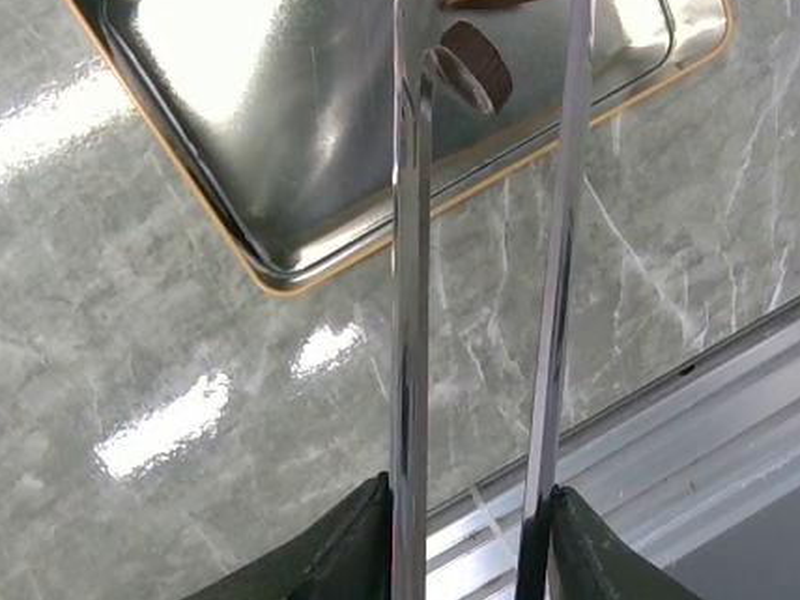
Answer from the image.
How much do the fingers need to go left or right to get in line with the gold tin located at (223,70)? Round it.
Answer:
Looks like 10 centimetres to the left.
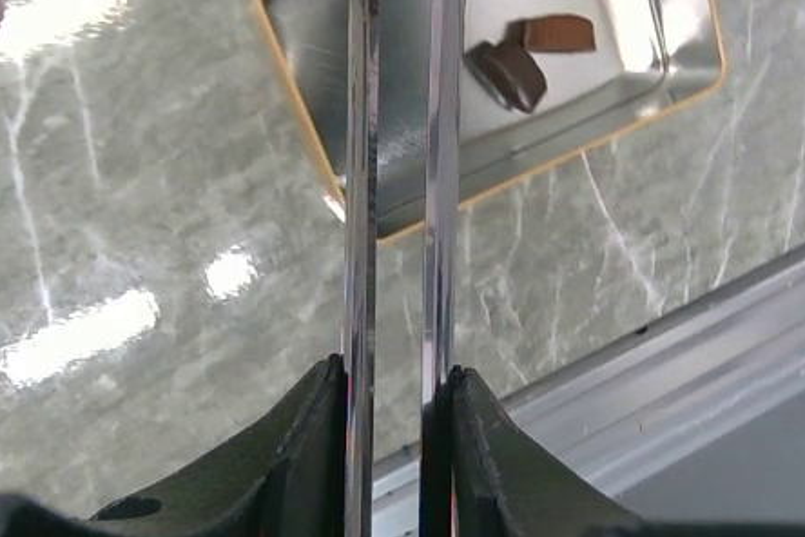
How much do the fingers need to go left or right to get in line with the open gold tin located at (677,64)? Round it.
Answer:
Looks like 13 centimetres to the right.
